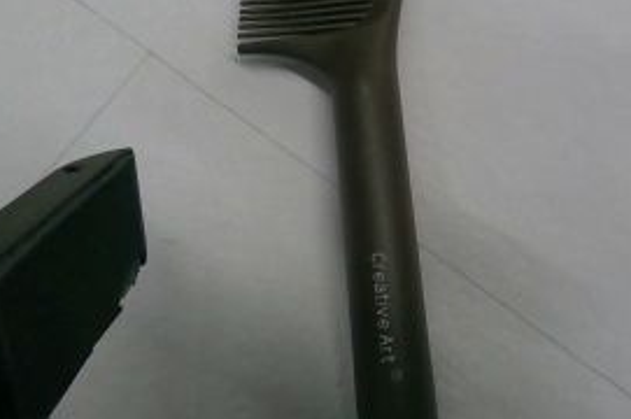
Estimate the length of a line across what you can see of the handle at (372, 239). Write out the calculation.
Actual size ≈ 1.8 cm
Endpoints: (345, 242), (412, 235)
Size in the image = √((412 - 345)² + (242 - 235)²) = 67 px
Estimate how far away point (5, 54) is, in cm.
15.2
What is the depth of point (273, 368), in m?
0.136
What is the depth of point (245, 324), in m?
0.138
